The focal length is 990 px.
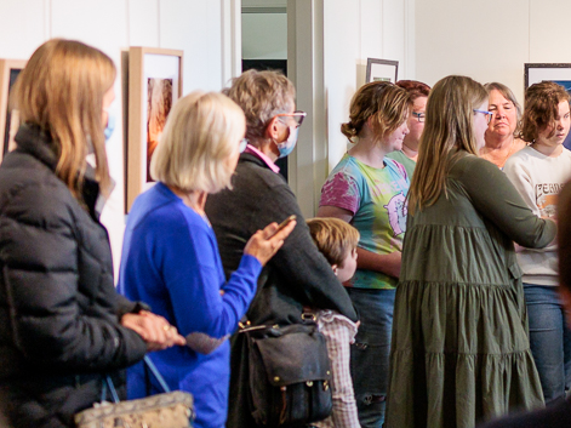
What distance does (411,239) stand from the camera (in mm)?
3984

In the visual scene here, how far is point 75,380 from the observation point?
7.83 feet

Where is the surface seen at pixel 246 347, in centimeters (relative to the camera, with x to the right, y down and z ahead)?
(-12, 42, 315)

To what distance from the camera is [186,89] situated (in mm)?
4160

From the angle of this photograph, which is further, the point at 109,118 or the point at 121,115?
the point at 121,115

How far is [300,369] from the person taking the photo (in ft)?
10.0

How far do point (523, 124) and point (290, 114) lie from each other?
1.87 metres

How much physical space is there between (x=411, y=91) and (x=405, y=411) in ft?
6.13

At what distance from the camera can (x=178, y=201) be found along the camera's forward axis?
2804 mm

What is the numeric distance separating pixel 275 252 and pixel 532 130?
82.3 inches

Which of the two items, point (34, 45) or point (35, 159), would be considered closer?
point (35, 159)

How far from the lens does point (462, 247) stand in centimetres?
384

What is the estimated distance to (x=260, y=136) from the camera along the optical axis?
134 inches

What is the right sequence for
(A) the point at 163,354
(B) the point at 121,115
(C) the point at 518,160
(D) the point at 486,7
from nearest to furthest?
(A) the point at 163,354
(B) the point at 121,115
(C) the point at 518,160
(D) the point at 486,7

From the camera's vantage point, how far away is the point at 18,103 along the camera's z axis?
2443 millimetres

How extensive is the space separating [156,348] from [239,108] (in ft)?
2.95

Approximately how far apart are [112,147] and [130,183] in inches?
6.0

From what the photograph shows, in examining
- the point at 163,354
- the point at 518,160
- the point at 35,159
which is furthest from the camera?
the point at 518,160

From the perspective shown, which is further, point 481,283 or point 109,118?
point 481,283

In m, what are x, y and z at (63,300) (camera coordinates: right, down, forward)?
(-0.51, 0.20, 2.26)

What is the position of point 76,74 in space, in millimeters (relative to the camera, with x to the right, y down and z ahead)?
(-508, -340, 2391)

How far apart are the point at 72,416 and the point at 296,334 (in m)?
0.94

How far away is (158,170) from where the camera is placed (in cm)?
288
